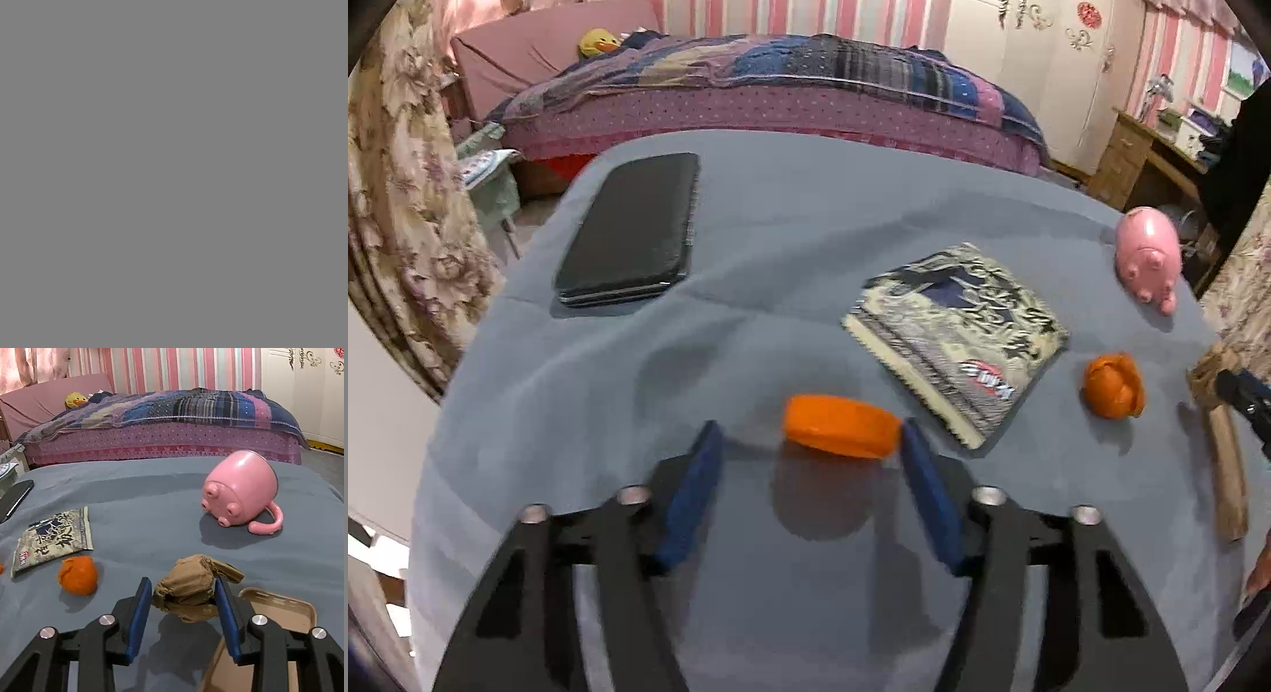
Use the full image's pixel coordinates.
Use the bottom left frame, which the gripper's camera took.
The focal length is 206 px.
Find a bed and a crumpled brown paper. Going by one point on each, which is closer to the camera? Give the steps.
Bed: pixel (165, 423), depth ≈ 101.9 cm
Crumpled brown paper: pixel (193, 589), depth ≈ 11.6 cm
Depths: 11.6 < 101.9
Answer: crumpled brown paper
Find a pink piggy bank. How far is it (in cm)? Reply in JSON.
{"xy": [240, 489], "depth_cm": 20.4}
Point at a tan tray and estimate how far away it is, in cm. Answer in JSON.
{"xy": [278, 609], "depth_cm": 15.0}
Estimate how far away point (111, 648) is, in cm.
6.2
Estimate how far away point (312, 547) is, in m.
0.198
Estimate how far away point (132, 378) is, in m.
2.470
